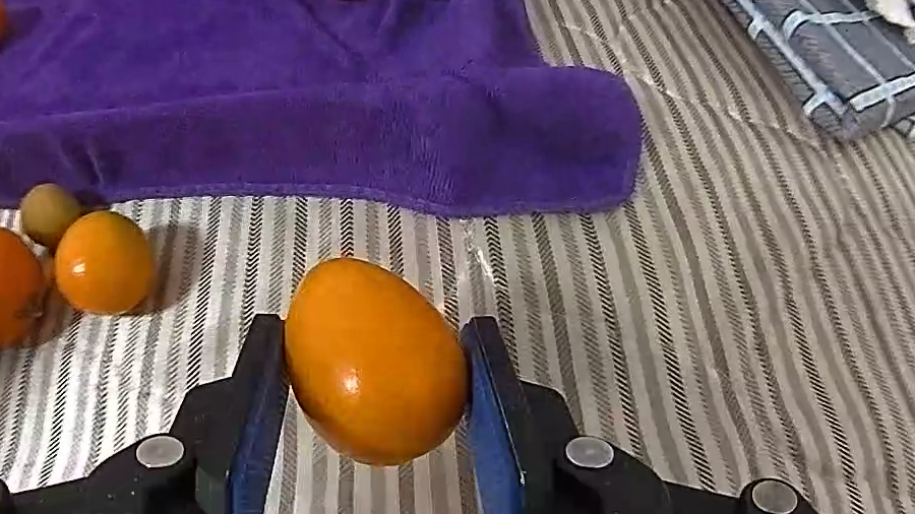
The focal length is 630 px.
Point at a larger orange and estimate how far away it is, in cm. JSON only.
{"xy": [375, 365], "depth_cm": 9.7}
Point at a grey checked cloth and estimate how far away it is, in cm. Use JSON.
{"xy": [850, 67], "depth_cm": 19.1}
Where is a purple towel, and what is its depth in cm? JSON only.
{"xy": [178, 49], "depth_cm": 27.6}
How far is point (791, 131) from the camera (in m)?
0.211
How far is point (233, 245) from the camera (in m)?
0.209
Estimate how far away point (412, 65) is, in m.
0.242
